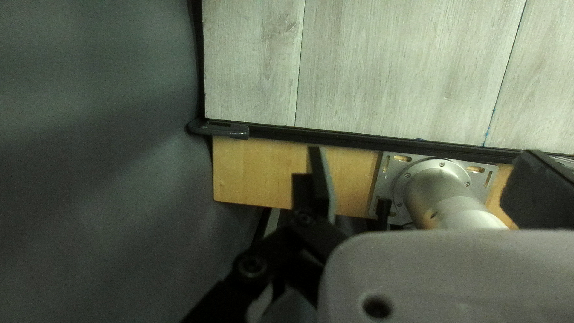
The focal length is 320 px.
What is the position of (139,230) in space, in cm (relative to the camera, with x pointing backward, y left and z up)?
(-39.2, 17.6, -8.5)

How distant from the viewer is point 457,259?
0.243 ft

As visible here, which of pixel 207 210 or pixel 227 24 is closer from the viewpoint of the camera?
pixel 227 24

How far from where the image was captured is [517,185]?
0.141m

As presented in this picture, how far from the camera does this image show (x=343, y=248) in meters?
0.079

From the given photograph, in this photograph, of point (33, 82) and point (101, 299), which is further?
point (101, 299)

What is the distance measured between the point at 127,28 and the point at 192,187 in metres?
0.253

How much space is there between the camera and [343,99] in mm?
519

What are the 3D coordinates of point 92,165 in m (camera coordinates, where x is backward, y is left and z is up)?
(-0.318, 0.190, -0.005)

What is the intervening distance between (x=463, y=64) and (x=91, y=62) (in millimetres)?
488

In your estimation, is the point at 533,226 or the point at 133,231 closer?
the point at 533,226

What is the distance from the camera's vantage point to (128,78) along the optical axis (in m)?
0.368

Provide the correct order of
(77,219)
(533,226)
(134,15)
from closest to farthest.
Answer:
(533,226)
(77,219)
(134,15)

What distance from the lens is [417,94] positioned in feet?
1.653

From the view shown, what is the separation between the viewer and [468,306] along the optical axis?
2.53 inches

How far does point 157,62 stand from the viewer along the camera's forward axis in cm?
42.6

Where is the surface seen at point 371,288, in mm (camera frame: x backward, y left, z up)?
(-70, -19, -27)

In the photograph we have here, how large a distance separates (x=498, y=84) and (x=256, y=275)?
0.534m

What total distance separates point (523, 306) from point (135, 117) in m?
0.399

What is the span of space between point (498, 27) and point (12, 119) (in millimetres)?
577

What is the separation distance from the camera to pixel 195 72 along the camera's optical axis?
0.533 metres

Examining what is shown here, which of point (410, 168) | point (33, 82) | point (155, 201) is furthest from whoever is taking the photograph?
point (410, 168)

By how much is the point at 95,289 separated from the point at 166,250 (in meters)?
0.129
